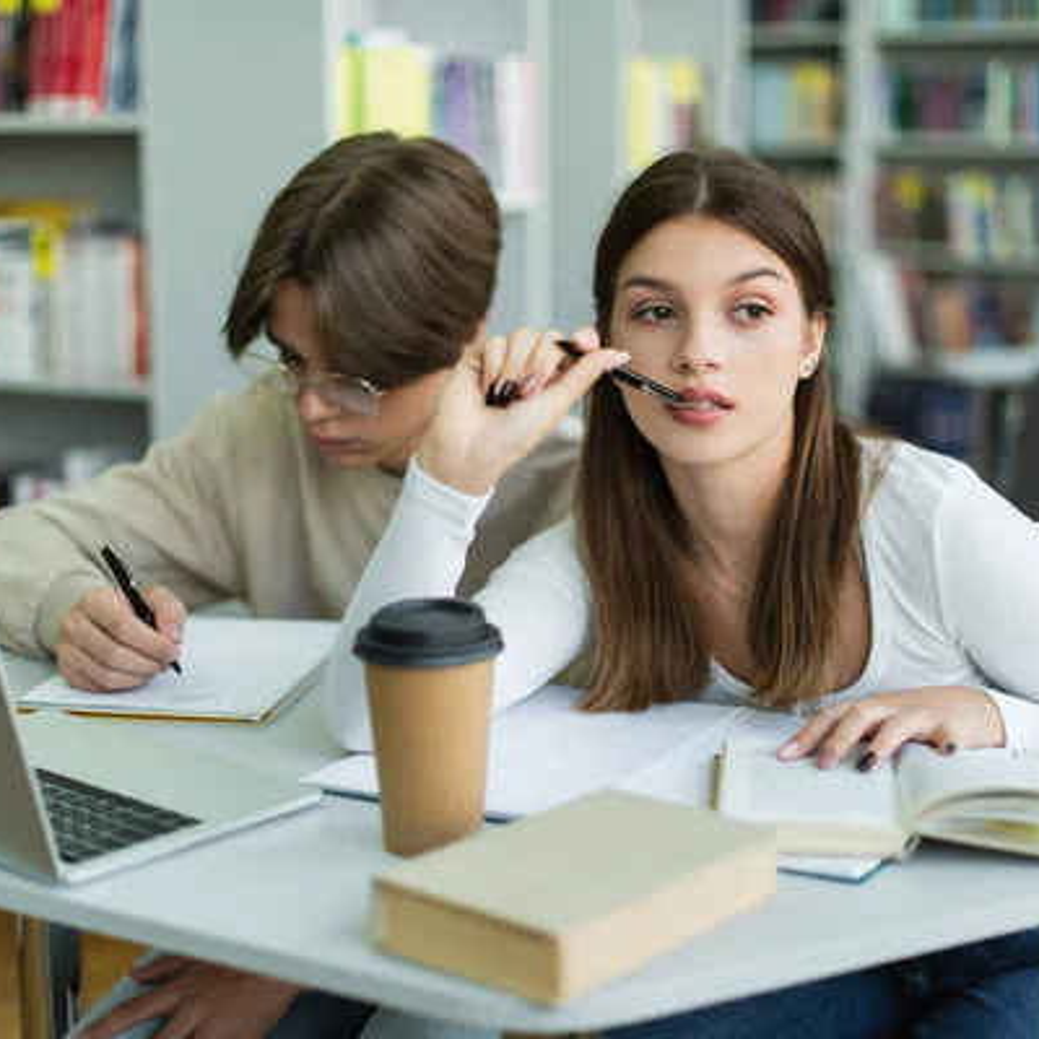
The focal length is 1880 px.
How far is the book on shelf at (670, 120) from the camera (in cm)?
475.4
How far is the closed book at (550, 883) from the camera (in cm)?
102.9
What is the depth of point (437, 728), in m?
1.17
